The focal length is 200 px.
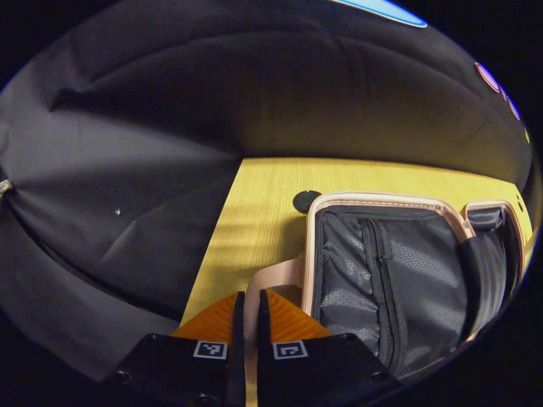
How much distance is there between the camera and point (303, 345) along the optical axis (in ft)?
0.205

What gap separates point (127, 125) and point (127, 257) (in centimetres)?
29.7

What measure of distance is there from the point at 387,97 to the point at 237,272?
348 mm

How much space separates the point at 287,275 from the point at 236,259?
0.100m

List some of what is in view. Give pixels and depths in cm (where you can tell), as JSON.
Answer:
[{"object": "counter", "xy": [259, 213], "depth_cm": 31.0}, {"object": "pink strip", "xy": [268, 279]}, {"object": "open suitcase", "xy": [386, 256], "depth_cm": 18.2}, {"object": "small black disc", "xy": [306, 200]}]

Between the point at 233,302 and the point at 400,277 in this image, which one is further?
the point at 400,277

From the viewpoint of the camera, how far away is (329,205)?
226 millimetres

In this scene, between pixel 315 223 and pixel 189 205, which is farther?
pixel 189 205

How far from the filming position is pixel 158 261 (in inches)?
13.99

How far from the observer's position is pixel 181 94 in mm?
215

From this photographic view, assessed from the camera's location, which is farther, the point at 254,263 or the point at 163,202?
the point at 163,202

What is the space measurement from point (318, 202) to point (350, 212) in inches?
1.78

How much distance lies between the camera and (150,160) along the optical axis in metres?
0.291

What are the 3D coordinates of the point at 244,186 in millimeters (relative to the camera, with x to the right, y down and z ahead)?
(-50, -37, 360)

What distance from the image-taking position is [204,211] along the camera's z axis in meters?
0.406

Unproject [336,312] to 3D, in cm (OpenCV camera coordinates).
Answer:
(5.9, 10.7, 13.8)

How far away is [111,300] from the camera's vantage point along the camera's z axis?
25.7cm

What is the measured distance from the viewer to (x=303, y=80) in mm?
201
